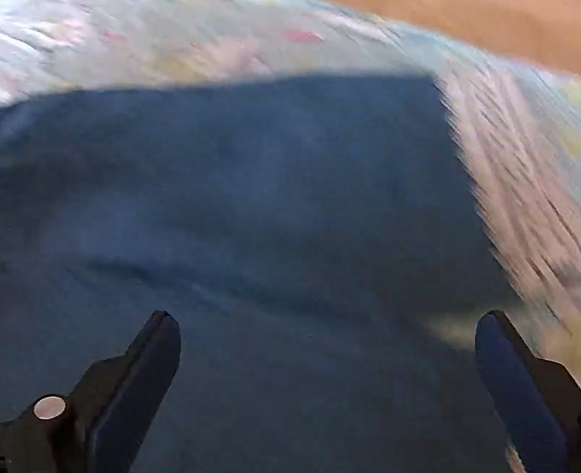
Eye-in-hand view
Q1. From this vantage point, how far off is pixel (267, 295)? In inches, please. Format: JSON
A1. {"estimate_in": 9}

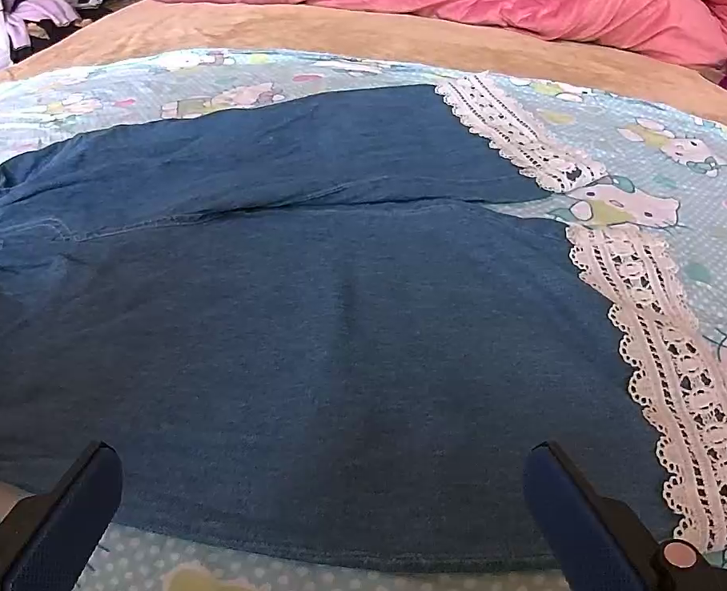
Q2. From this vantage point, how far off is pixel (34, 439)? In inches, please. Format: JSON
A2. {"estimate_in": 7}

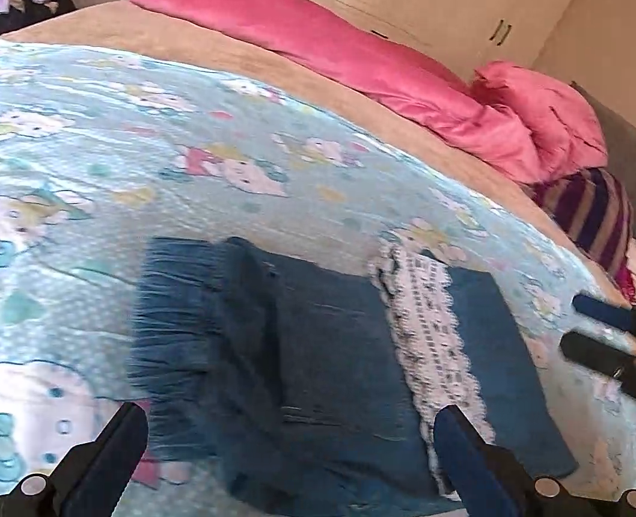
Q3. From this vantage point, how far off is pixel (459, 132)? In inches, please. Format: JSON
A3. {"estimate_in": 35}

